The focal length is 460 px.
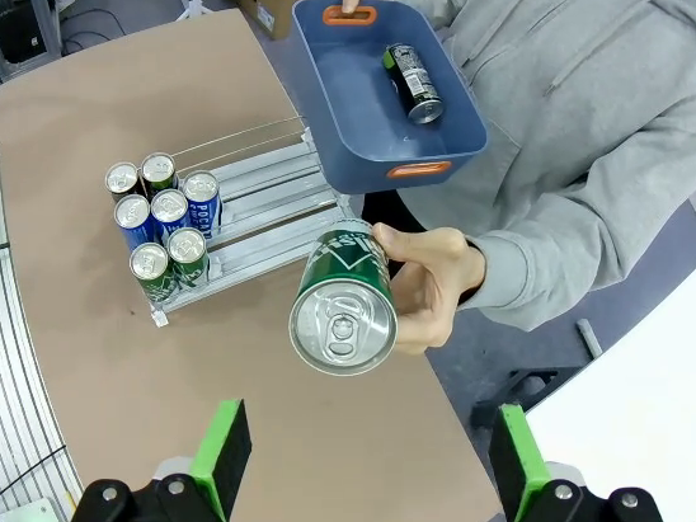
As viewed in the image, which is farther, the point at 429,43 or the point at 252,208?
the point at 252,208

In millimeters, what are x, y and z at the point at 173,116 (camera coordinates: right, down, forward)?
(-336, -281, 809)

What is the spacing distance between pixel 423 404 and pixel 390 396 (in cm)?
5.8

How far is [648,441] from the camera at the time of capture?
79.0cm

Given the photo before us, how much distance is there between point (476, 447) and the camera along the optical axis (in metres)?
1.61

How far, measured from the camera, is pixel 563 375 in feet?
4.48

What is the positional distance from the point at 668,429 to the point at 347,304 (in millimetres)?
985

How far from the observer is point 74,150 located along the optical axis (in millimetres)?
738

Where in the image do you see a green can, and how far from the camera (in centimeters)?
(342, 307), 26.3 centimeters

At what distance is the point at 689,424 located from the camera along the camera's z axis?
2.730ft

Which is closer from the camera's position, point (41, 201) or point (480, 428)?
point (41, 201)

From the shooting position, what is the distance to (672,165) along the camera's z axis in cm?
45.1

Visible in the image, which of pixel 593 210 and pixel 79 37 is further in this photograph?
pixel 79 37

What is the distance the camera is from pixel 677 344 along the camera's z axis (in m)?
0.90

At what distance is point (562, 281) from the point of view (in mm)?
470

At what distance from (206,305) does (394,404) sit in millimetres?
338

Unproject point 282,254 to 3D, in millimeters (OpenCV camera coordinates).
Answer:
(-108, -11, 748)

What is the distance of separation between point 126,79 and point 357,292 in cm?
82.4
